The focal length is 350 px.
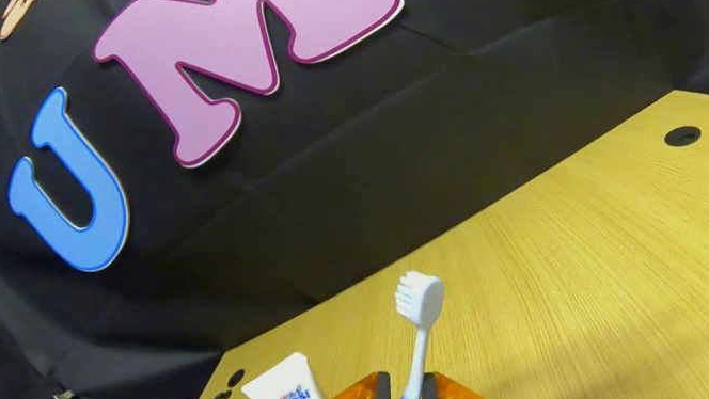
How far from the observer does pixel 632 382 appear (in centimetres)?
13.3

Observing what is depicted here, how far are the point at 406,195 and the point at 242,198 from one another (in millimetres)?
223

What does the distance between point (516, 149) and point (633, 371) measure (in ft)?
1.15

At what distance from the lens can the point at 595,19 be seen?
31.1 centimetres

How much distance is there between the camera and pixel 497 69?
369mm

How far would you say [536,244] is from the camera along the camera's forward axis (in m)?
0.33

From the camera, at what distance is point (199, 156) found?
0.43 meters

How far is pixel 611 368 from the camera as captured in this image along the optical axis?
0.506 feet

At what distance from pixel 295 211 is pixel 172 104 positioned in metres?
0.24

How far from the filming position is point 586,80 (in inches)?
14.19

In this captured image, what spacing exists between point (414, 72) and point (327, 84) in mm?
103

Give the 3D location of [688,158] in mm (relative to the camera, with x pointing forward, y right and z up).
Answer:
(237, 354, 63)

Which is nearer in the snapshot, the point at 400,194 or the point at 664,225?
the point at 664,225

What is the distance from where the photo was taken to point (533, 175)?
439mm

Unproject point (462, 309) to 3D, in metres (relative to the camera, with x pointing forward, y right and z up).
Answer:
(0.321, 0.109, -0.127)

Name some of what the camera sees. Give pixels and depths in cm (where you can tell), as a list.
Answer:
- toothbrush (416, 335)
- toothpaste tube (285, 390)
- table (674, 282): 16.4 cm

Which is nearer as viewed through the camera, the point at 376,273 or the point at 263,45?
the point at 263,45

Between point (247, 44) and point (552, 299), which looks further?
point (247, 44)
